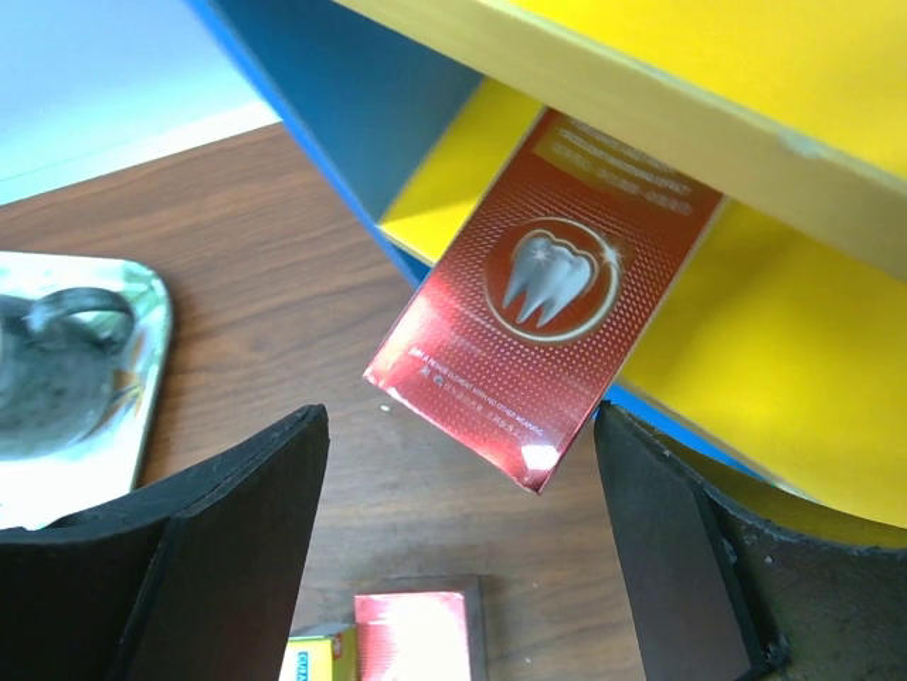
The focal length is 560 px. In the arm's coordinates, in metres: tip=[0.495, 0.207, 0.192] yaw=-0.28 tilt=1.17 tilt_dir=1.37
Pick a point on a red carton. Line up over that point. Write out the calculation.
Red carton: at (517, 332)
Where the gripper would land: (459, 416)
Error right in the image ≈ 0.017 m
Error up in the image ≈ 0.020 m
Image right, in the arm's axes = (cos(yaw), sin(yaw)) = (cos(-0.28), sin(-0.28)) = (0.961, -0.276)
Image up, in the arm's axes = (-sin(yaw), cos(yaw)) = (0.276, 0.961)
Move = error right × image right + error up × image up = 0.017 × (0.961, -0.276) + 0.020 × (0.276, 0.961) = (0.022, 0.015) m
Target = tip + move = (0.495, 0.207) + (0.022, 0.015) = (0.517, 0.222) m
Length of the move = √(0.022² + 0.015²) = 0.027 m
Lined up before the move (within 0.02 m)? 0.027 ≥ 0.02, so no
